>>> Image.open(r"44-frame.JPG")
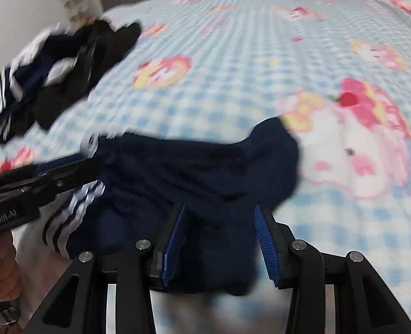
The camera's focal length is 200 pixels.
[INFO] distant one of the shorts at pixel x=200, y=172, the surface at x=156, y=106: the surface at x=156, y=106
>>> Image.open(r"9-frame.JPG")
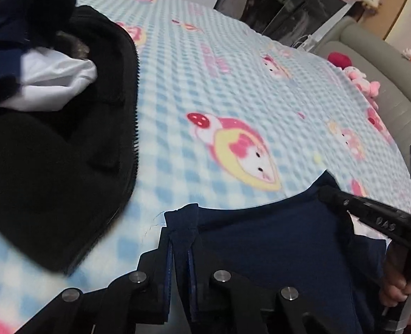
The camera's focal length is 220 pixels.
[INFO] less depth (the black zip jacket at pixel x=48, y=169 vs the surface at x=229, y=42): the black zip jacket at pixel x=48, y=169
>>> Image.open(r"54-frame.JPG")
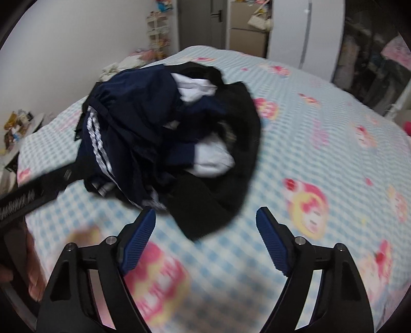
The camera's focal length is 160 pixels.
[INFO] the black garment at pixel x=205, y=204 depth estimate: 234 mm
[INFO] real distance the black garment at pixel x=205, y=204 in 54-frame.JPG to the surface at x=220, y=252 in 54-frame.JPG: 79 mm
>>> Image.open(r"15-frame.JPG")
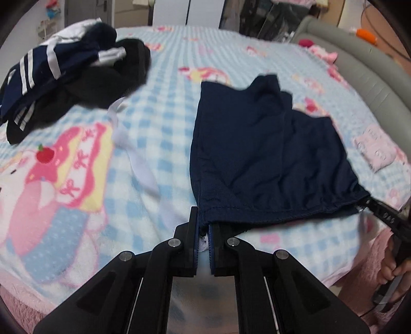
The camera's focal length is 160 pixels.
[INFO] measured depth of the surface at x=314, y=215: 147 mm
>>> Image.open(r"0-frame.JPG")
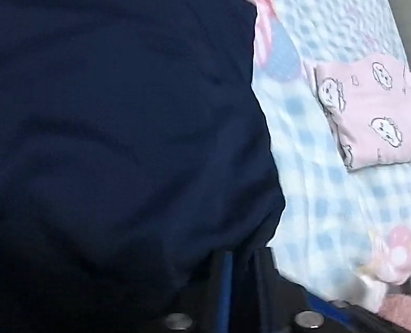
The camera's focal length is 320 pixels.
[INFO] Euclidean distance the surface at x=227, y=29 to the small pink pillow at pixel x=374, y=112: 208 mm
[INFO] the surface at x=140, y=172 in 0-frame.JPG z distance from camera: 124 mm
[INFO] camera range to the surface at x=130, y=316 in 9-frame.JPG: 57 mm
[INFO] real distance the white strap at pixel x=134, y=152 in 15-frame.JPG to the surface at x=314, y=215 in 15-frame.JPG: 217 mm
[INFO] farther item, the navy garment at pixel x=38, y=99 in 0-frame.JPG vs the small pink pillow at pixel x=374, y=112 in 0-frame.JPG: the small pink pillow
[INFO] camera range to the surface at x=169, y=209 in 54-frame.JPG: 242 mm
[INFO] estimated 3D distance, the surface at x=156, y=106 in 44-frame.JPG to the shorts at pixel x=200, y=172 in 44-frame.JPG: 130 mm
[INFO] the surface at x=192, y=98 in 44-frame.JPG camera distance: 236 mm
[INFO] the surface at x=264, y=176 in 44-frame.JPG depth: 147 mm
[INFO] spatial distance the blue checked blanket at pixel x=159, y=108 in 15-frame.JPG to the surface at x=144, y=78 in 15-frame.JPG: 104 mm
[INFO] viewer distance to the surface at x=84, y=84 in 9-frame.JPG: 126 mm
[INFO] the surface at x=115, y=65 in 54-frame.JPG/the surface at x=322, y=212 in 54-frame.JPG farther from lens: the surface at x=115, y=65 in 54-frame.JPG
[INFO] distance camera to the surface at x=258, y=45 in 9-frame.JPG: 798 mm
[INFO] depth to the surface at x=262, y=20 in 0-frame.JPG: 272 mm
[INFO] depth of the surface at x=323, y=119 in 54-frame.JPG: 474 mm
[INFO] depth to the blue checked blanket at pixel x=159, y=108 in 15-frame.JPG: 211 mm
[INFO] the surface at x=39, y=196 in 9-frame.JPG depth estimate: 96 mm
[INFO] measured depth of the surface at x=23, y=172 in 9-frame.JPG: 91 mm
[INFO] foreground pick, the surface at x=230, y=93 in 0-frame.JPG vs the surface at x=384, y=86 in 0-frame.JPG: the surface at x=230, y=93 in 0-frame.JPG
